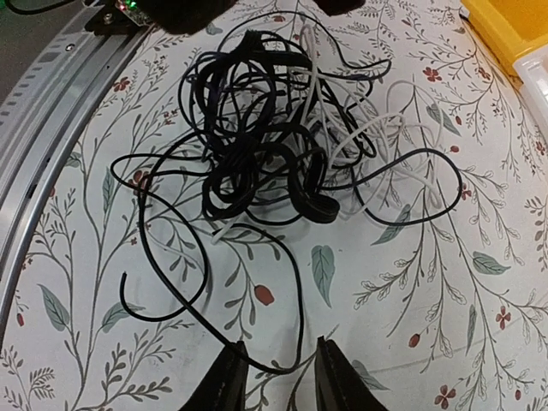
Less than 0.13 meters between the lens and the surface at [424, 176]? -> no
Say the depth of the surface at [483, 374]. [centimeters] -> 12
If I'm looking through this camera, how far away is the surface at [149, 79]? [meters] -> 0.19
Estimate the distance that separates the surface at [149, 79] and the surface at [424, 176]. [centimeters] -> 21
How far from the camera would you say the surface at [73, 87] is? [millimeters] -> 190
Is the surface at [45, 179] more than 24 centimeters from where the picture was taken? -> no
